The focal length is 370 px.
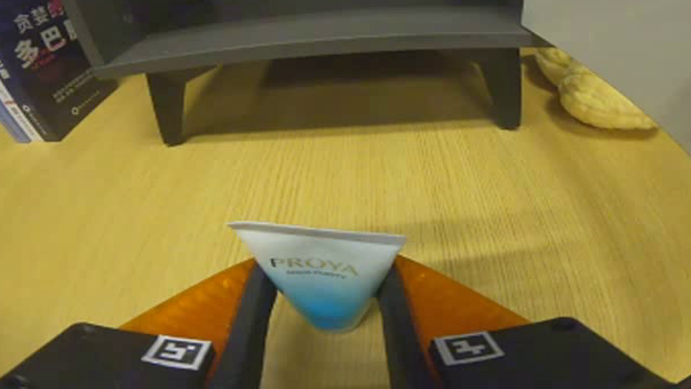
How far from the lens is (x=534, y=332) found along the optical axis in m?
0.08

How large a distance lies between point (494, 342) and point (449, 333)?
0.01 metres

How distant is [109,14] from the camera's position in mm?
180

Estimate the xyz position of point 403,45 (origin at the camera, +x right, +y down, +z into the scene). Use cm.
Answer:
(3.1, -8.7, 17.8)

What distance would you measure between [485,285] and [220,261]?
0.13 meters

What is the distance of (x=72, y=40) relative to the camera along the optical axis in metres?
0.26

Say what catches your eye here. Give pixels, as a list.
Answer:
- small white-to-blue plastic cosmetic tube (324, 274)
- light yellow wood-grain desk (130, 214)

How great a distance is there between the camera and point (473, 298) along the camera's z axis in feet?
0.35

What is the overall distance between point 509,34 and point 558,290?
15.0 centimetres

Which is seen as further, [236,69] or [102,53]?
[236,69]

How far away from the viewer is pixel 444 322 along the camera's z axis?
96mm

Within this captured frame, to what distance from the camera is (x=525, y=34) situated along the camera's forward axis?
0.17 metres

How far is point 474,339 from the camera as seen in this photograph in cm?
8.0

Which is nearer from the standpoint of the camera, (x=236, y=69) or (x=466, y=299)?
(x=466, y=299)

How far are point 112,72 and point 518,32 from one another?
24.2 cm

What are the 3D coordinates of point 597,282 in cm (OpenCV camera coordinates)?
(12.2, 5.4, 14.9)

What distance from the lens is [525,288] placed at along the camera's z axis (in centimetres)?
15.4
